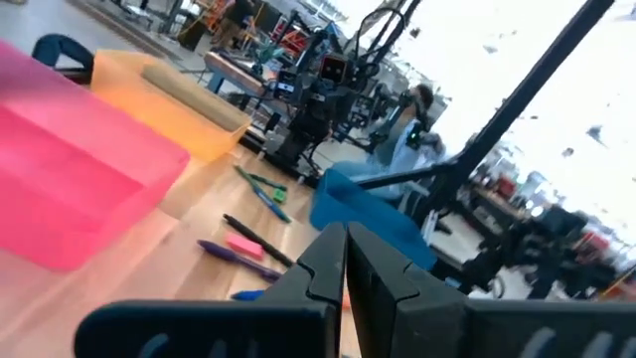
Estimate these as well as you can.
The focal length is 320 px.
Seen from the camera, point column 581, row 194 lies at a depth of 3.3 m.
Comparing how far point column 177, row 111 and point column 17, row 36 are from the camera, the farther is point column 17, row 36.
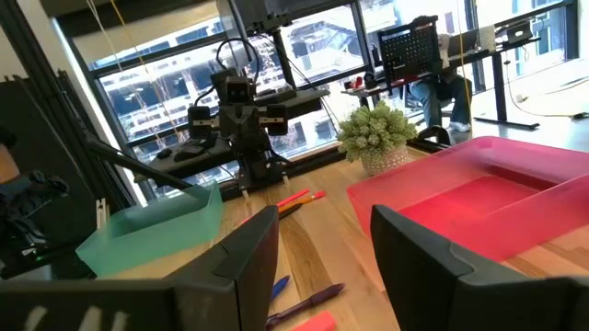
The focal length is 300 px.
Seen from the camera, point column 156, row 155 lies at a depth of 1.3 m.
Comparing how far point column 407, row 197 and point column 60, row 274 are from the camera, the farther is point column 60, row 274.
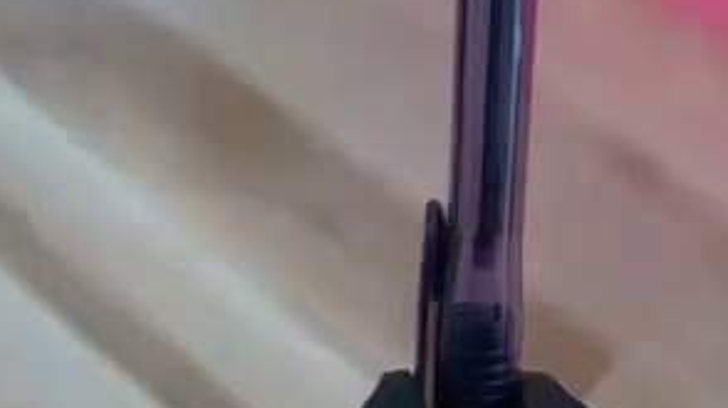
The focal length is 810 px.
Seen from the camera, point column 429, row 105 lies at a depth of 0.2 m.
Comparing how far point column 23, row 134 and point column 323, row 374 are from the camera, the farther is point column 23, row 134.
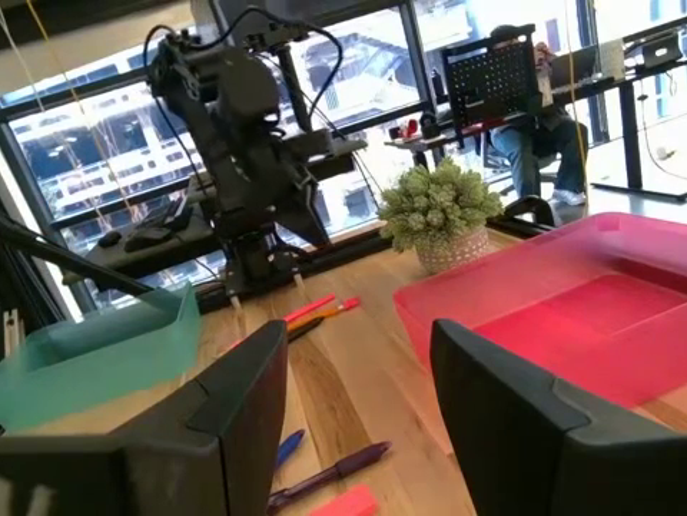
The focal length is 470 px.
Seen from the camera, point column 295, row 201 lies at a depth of 0.5 m.
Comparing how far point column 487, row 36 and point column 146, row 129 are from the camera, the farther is point column 146, row 129.
